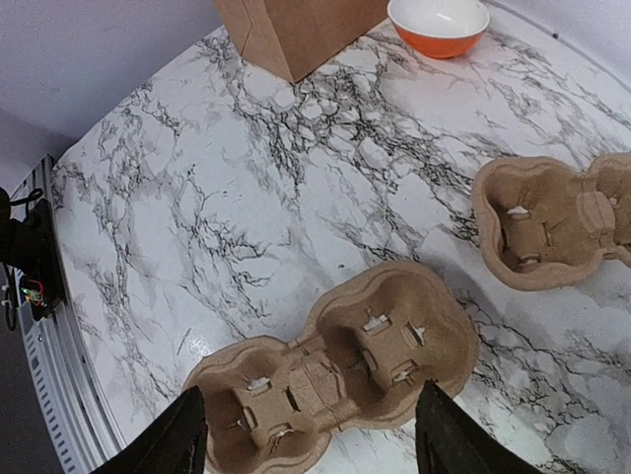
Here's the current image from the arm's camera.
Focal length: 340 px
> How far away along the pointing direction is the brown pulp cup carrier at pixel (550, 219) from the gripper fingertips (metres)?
0.156
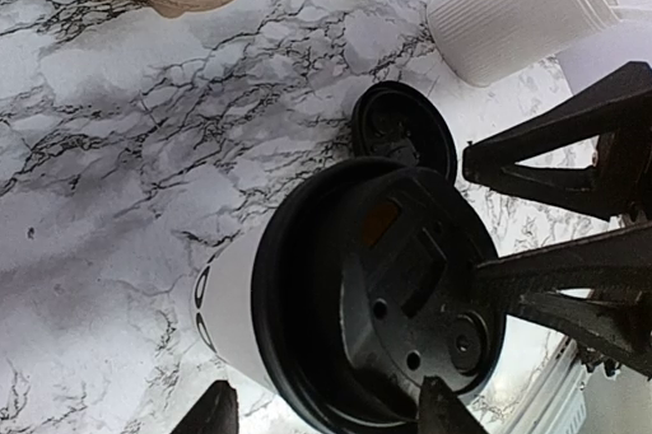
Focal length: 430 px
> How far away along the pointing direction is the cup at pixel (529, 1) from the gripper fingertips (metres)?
0.263
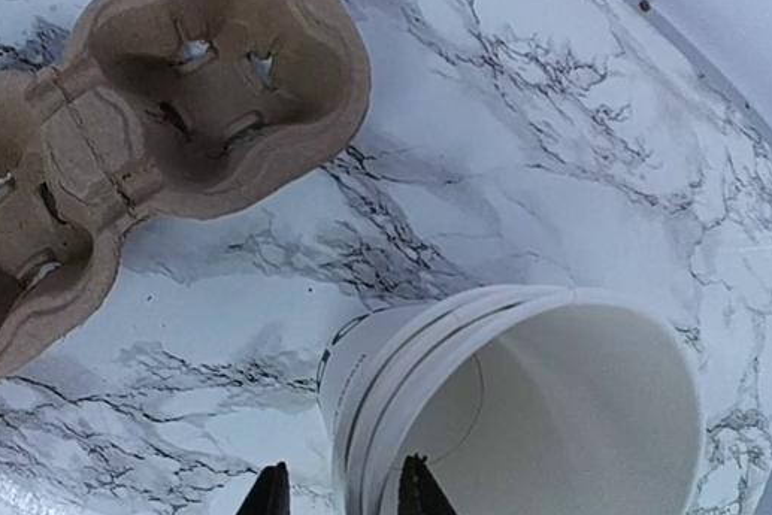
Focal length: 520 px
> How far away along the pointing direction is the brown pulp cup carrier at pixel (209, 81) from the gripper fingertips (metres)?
0.164
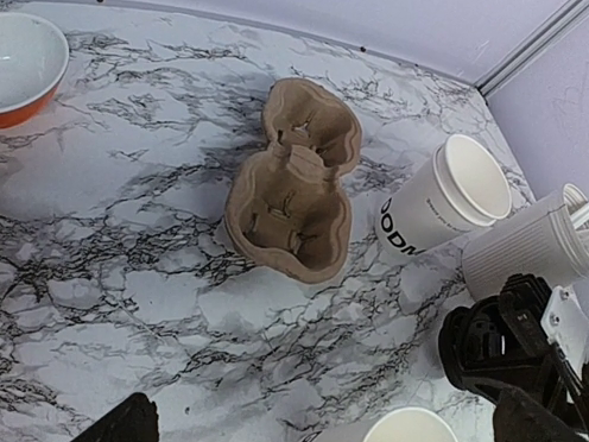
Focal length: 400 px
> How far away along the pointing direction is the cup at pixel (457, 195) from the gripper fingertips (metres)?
0.235
